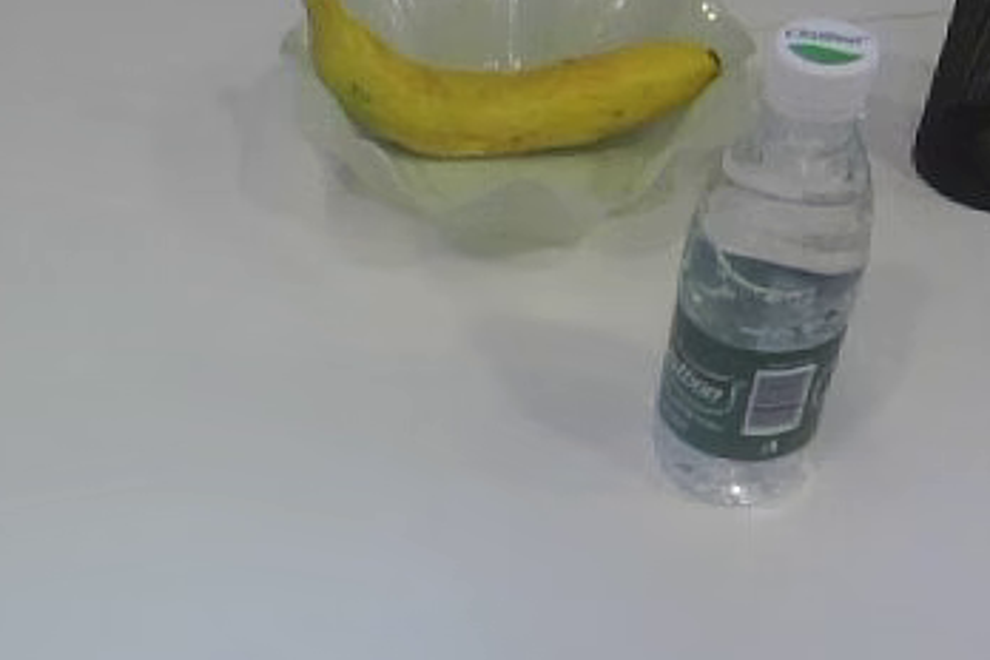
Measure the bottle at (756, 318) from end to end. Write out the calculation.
Actual size: about 17.8 cm
Edge pixels: (704, 500), (842, 24)
Apparent size = sqrt((842 - 704)^2 + (500 - 24)^2) = 496 px
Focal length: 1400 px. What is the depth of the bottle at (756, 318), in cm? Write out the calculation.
Depth = focal length * actual size / apparent size = 1400 * 17.8 / 496 = 50.2 cm
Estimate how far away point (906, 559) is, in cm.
51.2
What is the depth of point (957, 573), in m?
0.507
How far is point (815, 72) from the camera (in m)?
0.417
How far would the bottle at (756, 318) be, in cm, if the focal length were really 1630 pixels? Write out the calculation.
Depth = focal length * actual size / apparent size = 1630 * 17.8 / 496 = 58.5 cm
